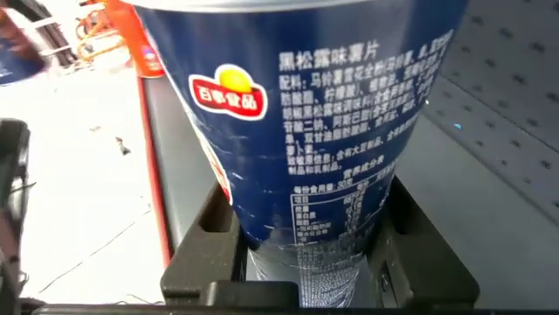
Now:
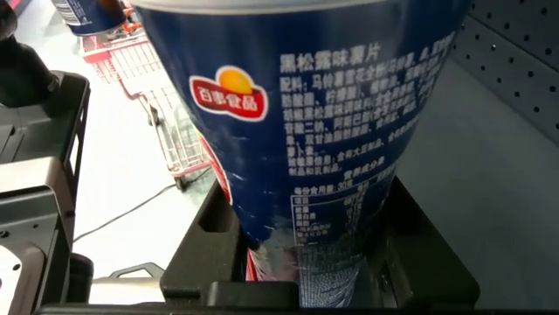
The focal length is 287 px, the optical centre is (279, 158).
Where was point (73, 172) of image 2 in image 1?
[17, 216]
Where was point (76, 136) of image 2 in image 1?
[18, 179]
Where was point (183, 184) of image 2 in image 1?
hidden
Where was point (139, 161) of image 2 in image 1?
[108, 194]
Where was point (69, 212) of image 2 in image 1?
[13, 257]
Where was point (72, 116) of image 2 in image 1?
[11, 160]
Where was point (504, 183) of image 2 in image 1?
[401, 169]
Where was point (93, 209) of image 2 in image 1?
[64, 250]
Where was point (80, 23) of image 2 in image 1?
[1, 70]
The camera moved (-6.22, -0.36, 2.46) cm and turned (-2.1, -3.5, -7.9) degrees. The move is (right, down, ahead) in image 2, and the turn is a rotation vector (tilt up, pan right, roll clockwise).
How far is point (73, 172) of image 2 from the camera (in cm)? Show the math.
In image 1: (17, 216)
Lens distortion: small
Without the rotation = (17, 216) rotated by (2.1, 3.5, 7.9) degrees = (44, 169)
Disparity in x = 44 − 73 = -29 px
Pixels from centre = 44 − 279 = -235 px
Depth = (focal length × move right − pixels from centre × move ahead) / disparity = (287 × (-6.22) − (-235) × 2.46) / (-29) = (-1785.14 − (-578.1)) / (-29) = -1207.04 / (-29) = 41.6 cm
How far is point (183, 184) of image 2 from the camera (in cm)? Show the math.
In image 1: hidden, so can't triangulate
Depth by eye ≈ 136.8 cm
